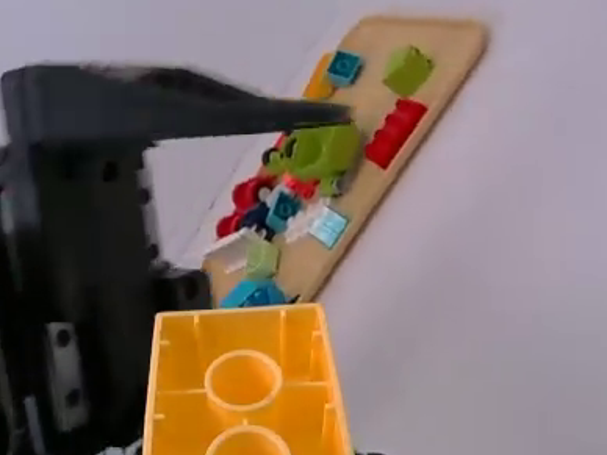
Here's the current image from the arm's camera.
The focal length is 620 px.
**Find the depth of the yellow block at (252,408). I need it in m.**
0.098m

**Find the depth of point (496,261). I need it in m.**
0.416m

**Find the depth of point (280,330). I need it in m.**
0.113m

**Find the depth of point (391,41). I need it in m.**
0.680m

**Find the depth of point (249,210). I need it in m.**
0.706m

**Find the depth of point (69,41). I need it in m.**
0.768m

